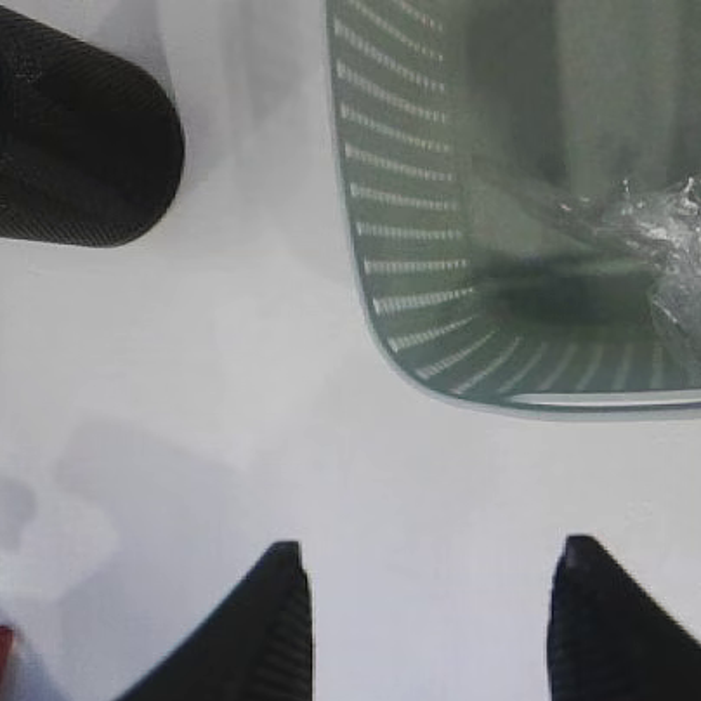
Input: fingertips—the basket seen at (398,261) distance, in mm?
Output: About 158 mm straight-line.
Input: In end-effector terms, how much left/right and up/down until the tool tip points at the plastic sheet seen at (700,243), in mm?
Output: About 83 mm to the right and 7 mm up.
